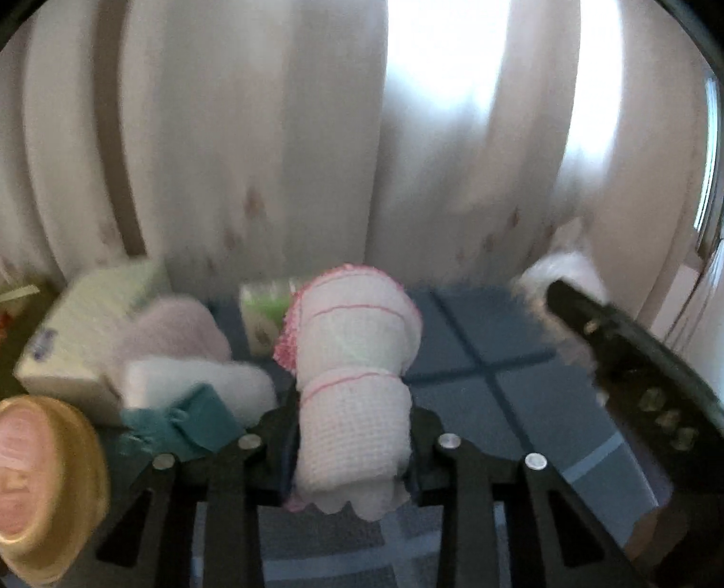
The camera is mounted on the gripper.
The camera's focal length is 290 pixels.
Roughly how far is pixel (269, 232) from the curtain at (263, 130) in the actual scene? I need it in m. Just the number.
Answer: 0.087
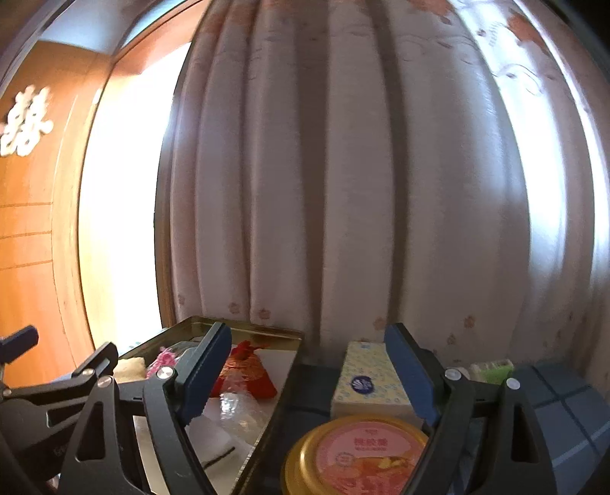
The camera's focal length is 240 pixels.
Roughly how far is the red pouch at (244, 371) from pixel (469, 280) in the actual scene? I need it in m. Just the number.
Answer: 0.291
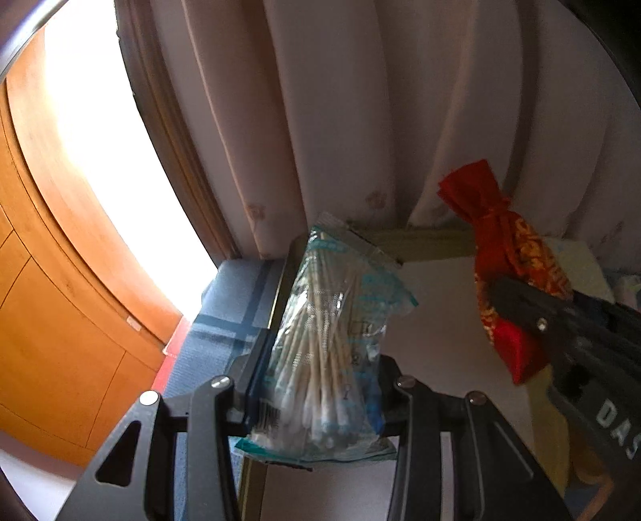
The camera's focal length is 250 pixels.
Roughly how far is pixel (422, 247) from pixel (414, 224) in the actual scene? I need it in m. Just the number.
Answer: 0.028
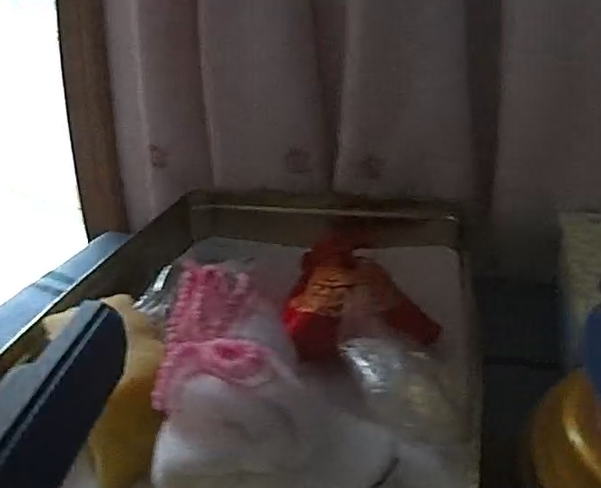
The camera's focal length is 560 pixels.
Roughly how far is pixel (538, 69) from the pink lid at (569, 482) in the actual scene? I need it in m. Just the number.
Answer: 0.228
